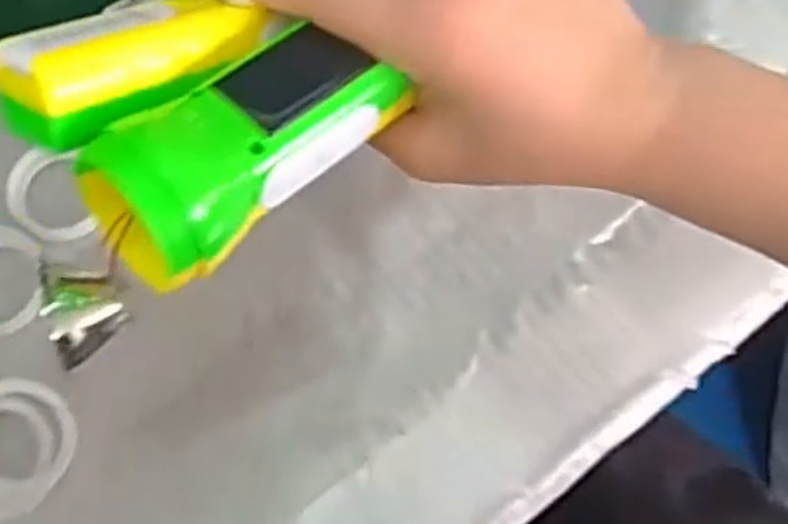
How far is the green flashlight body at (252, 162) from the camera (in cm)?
27.8
